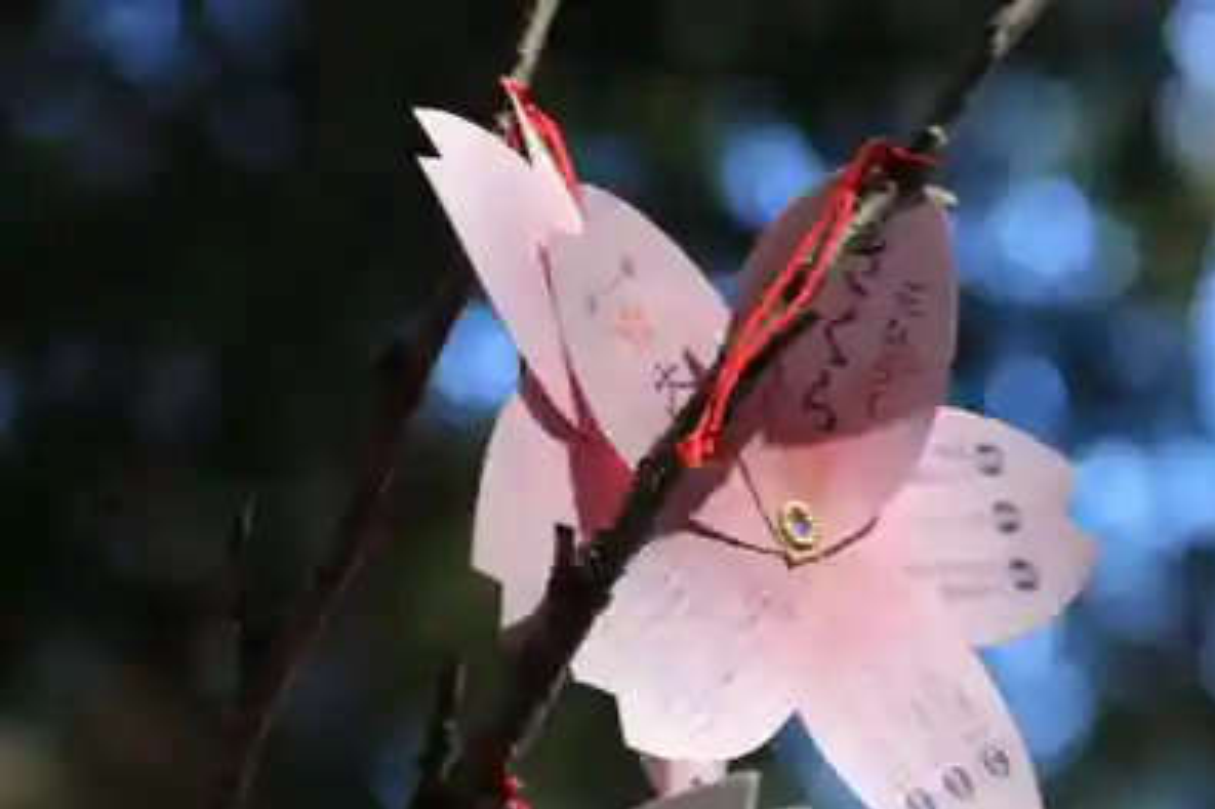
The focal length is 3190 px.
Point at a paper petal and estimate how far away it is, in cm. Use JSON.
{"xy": [853, 373], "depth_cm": 48.5}
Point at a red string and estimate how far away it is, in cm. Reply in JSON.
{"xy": [782, 302], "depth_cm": 45.6}
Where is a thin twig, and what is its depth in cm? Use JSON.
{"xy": [438, 749], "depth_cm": 45.7}
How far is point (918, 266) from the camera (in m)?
0.484
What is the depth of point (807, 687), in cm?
47.9
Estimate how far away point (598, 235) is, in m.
0.480
